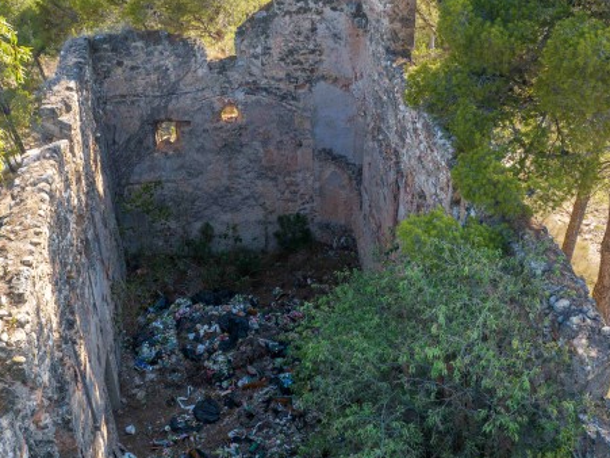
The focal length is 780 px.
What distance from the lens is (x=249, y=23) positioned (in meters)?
12.1

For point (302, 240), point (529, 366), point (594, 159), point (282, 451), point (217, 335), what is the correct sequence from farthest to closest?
1. point (302, 240)
2. point (217, 335)
3. point (282, 451)
4. point (594, 159)
5. point (529, 366)

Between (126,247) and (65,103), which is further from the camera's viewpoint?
(126,247)

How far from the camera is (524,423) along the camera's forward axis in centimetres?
623

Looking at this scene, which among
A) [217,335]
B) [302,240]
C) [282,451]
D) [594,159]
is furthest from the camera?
[302,240]

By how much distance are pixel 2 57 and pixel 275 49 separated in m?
6.68

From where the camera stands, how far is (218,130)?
12.8 meters

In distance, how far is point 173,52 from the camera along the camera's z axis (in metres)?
12.2

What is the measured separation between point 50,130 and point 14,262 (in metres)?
3.13

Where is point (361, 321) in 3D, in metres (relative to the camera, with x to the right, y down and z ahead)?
(0.53, 0.87, 7.36)

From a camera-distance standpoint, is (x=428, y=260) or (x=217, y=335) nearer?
(x=428, y=260)

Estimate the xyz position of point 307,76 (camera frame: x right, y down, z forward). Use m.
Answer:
(0.04, -2.41, 12.49)

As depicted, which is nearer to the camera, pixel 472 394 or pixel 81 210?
pixel 472 394

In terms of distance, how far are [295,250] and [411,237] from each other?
6.19m

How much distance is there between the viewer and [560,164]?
25.6 feet

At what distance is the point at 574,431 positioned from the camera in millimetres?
5876

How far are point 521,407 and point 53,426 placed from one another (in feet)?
12.5

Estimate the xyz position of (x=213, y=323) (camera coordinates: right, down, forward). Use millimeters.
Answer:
(-1391, 1422, 11773)

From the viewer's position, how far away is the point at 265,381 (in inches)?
414

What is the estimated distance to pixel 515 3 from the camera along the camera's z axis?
8.07 m

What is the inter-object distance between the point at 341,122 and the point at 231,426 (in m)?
5.39

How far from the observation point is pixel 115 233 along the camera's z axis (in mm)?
12303

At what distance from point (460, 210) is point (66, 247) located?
13.4 feet
